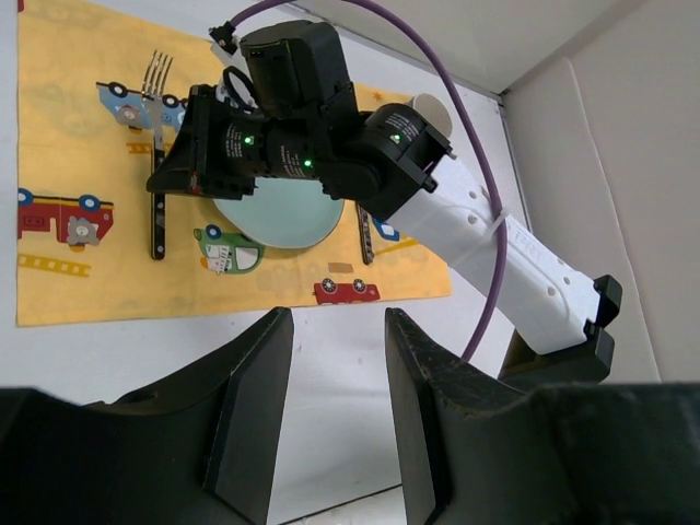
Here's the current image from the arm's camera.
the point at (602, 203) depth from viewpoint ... 833 mm.
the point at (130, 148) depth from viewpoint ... 465 mm.
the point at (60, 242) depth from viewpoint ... 404 mm.
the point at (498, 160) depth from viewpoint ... 897 mm.
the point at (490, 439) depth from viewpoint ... 45 mm.
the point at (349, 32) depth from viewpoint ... 745 mm.
